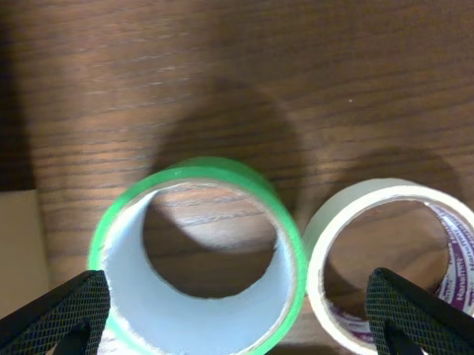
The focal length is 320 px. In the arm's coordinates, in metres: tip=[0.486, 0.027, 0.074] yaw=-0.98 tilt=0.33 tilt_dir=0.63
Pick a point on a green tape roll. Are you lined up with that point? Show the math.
Green tape roll: at (166, 321)
Going straight down, the gripper lands at: (237, 224)
Offset right in the image ≈ -0.034 m
Offset up in the image ≈ -0.040 m
Image right, in the arm's axes = (cos(yaw), sin(yaw)) = (cos(-0.98), sin(-0.98)) = (0.557, -0.830)
Image up, in the arm's axes = (-sin(yaw), cos(yaw)) = (0.830, 0.557)
Move = offset right × image right + offset up × image up = -0.034 × (0.557, -0.830) + (-0.040) × (0.830, 0.557) = (-0.052, 0.006) m
New position = tip + move = (0.486, 0.027) + (-0.052, 0.006) = (0.434, 0.033) m
Distance to move = √((-0.052)² + 0.006²) = 0.052 m
Lined up (within 0.02 m)? 0.052 ≥ 0.02, so no
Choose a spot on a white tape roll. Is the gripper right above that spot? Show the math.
White tape roll: at (467, 285)
Going straight down, the gripper lands at: (237, 224)
Offset right in the image ≈ 0.117 m
Offset up in the image ≈ -0.027 m
Image right, in the arm's axes = (cos(yaw), sin(yaw)) = (cos(-0.98), sin(-0.98)) = (0.557, -0.830)
Image up, in the arm's axes = (-sin(yaw), cos(yaw)) = (0.830, 0.557)
Move = offset right × image right + offset up × image up = 0.117 × (0.557, -0.830) + (-0.027) × (0.830, 0.557) = (0.043, -0.112) m
New position = tip + move = (0.486, 0.027) + (0.043, -0.112) = (0.529, -0.085) m
Distance to move = √(0.043² + (-0.112)²) = 0.120 m
Lined up (within 0.02 m)? 0.120 ≥ 0.02, so no
